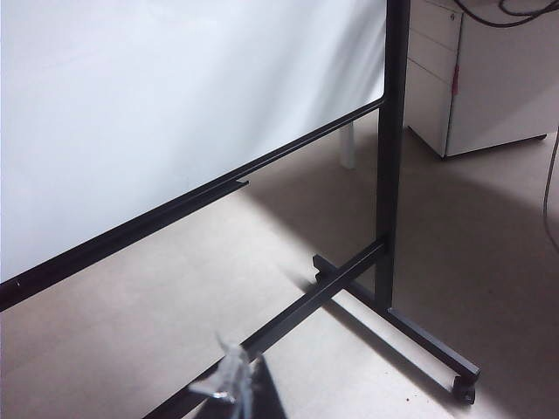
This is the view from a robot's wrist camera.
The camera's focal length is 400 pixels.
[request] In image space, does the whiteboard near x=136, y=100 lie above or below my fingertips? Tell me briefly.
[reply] In the shot, the whiteboard near x=136, y=100 is above the fingertips.
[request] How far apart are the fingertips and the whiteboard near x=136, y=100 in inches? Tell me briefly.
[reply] Something like 15.5 in.
